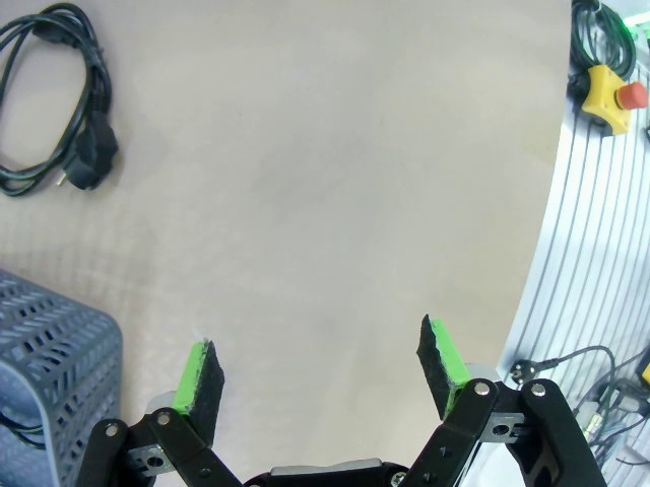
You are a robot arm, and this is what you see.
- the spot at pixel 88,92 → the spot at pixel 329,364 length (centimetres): 26.9
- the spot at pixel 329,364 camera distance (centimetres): 26.9
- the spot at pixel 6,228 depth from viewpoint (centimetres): 22.9
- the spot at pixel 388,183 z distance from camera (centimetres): 25.6
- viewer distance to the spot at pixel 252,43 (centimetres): 23.4
